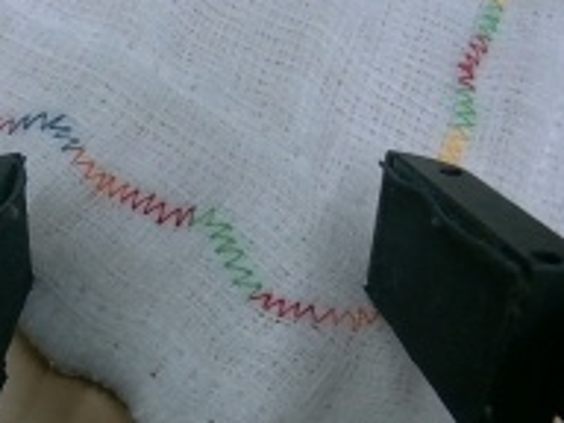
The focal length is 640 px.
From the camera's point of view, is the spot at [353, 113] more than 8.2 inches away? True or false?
false
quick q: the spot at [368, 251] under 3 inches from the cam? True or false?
false
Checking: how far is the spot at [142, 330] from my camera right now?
4.0 inches
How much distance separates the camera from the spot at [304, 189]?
4.2 inches
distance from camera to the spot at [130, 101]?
4.5 inches
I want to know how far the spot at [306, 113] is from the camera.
4.9 inches
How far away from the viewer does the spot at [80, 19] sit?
4.8 inches
